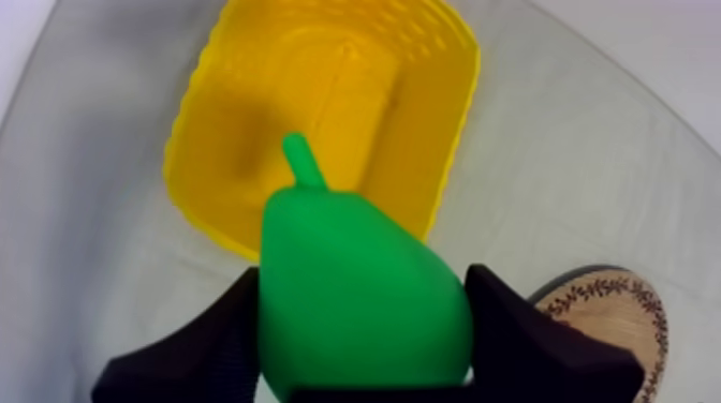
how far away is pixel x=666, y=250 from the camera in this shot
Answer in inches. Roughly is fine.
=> 17
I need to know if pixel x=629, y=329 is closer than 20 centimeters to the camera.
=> no
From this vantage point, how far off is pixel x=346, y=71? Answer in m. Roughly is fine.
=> 0.37
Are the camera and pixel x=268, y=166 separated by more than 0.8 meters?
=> no
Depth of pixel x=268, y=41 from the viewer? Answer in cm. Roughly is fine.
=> 34
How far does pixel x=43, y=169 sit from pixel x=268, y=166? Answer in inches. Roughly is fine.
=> 10
